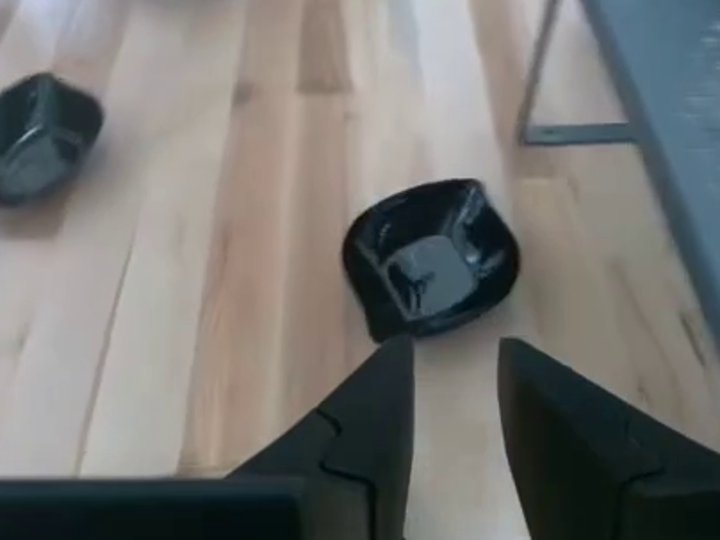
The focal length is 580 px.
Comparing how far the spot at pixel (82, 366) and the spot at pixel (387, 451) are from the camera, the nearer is the spot at pixel (387, 451).
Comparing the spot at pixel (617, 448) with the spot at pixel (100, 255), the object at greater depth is the spot at pixel (100, 255).
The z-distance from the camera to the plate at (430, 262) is twelve inches.
